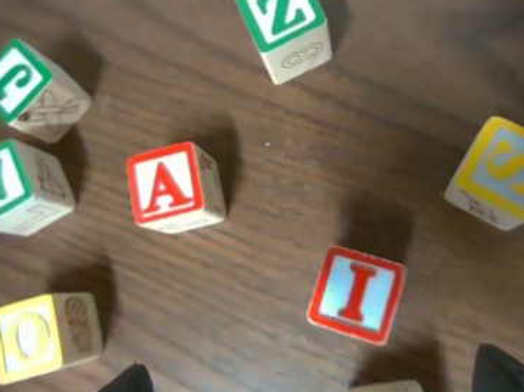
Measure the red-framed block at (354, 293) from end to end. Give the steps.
Actual size: about 3.0 cm
Edge pixels: (317, 282), (397, 307)
Size in pixels = sqrt((397 - 317)^2 + (307 - 282)^2) = 84 px
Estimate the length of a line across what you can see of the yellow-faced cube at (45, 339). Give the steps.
Actual size: about 3.0 cm
Edge pixels: (34, 297), (53, 369)
Size in pixels = sqrt((53 - 34)^2 + (369 - 297)^2) = 74 px
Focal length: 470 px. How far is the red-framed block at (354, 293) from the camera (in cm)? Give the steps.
Depth = focal length * actual size / size in pixels = 470 * 3.0 / 84 = 16.8 cm
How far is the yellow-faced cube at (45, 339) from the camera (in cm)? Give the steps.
Depth = focal length * actual size / size in pixels = 470 * 3.0 / 74 = 19.1 cm
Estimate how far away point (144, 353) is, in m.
0.207
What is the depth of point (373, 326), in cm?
16.5
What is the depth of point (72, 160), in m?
0.225
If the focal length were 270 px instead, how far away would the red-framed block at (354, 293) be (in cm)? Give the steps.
Depth = focal length * actual size / size in pixels = 270 * 3.0 / 84 = 9.6 cm
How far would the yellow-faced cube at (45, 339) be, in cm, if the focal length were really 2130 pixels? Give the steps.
Depth = focal length * actual size / size in pixels = 2130 * 3.0 / 74 = 86.4 cm
